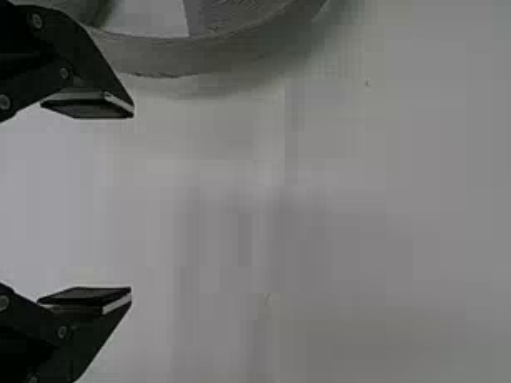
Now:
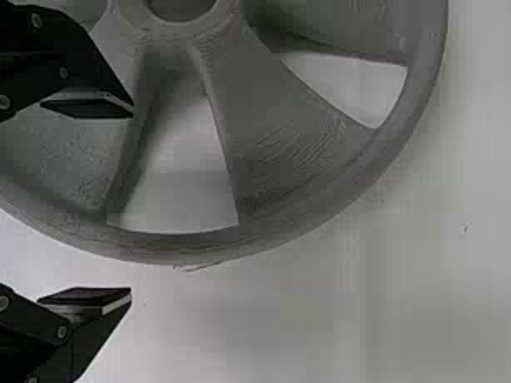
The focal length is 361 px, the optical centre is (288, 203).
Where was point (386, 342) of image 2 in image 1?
[301, 163]
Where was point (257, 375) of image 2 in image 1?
[197, 181]
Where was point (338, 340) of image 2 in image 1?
[264, 159]
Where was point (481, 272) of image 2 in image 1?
[376, 119]
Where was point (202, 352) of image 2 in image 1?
[154, 160]
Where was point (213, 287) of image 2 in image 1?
[166, 110]
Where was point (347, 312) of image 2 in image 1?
[272, 139]
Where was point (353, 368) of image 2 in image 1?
[274, 181]
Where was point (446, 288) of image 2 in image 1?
[349, 129]
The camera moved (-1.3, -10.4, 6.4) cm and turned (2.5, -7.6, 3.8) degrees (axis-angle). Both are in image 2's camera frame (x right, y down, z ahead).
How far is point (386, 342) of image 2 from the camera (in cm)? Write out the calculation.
Same point in image 1: (301, 163)
Lens distortion: small
With the camera's turn undone = (301, 163) rotated by (-2.5, 7.6, -3.8) degrees = (347, 176)
Disparity in y = 176 - 342 = -166 px
Pixels from centre = 176 - 203 = -27 px
Depth = (focal length * move down - pixels from centre * move ahead) / disparity = (361 * (-10.4) - (-27) * 6.4) / (-166) = (-3754.4 - (-172.8)) / (-166) = -3581.6 / (-166) = 21.6 cm
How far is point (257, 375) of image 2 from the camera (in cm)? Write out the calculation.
Same point in image 1: (197, 181)
Lens distortion: small
With the camera's turn undone = (197, 181) rotated by (-2.5, 7.6, -3.8) degrees = (246, 201)
Disparity in y = 201 - 375 = -174 px
Pixels from centre = 201 - 203 = -2 px
Depth = (focal length * move down - pixels from centre * move ahead) / disparity = (361 * (-10.4) - (-2) * 6.4) / (-174) = (-3754.4 - (-12.8)) / (-174) = -3741.6 / (-174) = 21.5 cm
